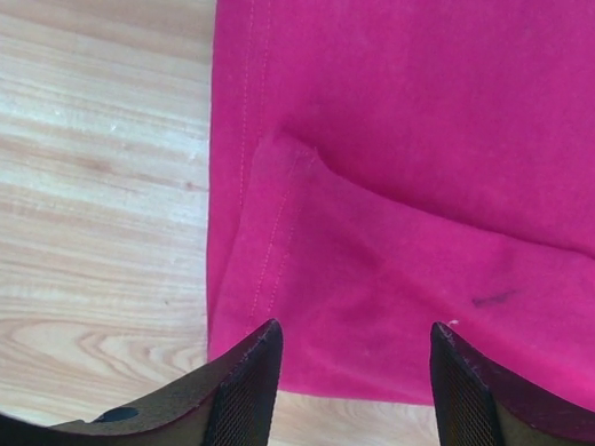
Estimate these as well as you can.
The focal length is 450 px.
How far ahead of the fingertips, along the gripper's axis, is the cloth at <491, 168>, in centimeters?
7.5 cm

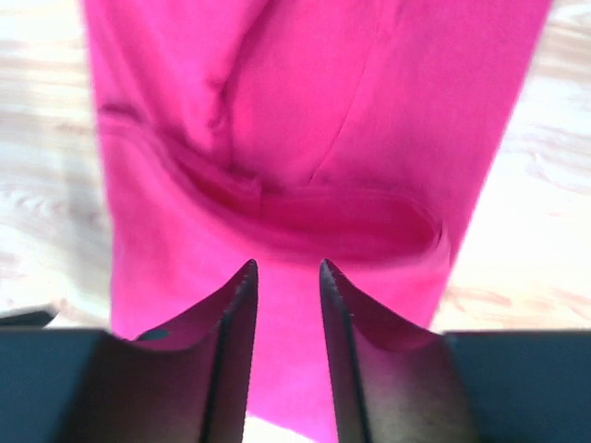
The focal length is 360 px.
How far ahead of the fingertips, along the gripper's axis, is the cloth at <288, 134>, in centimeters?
7.8 cm

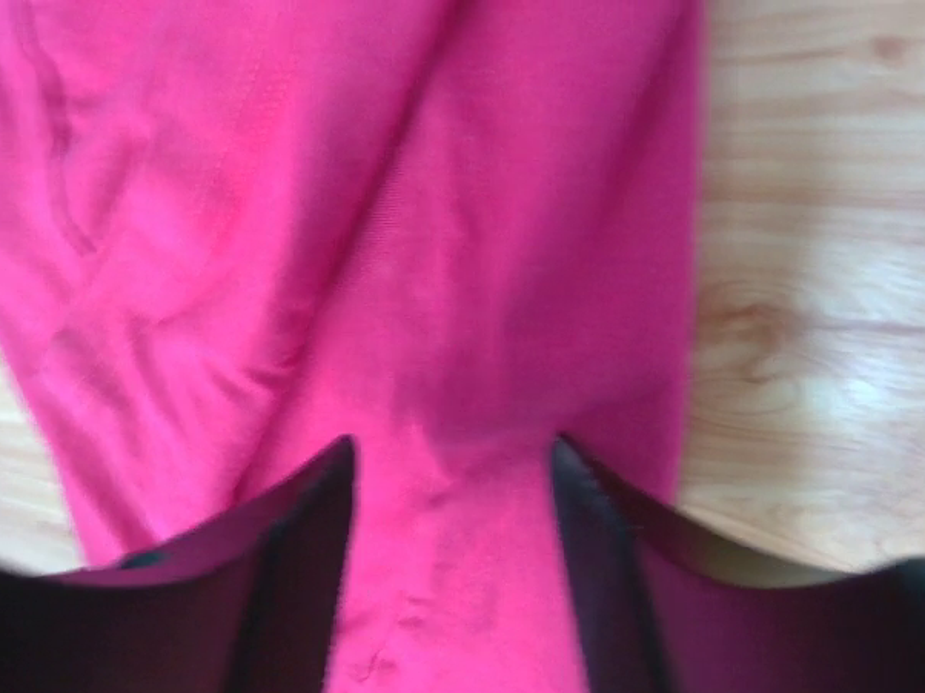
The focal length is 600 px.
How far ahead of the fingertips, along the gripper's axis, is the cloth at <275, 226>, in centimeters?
4.2 cm

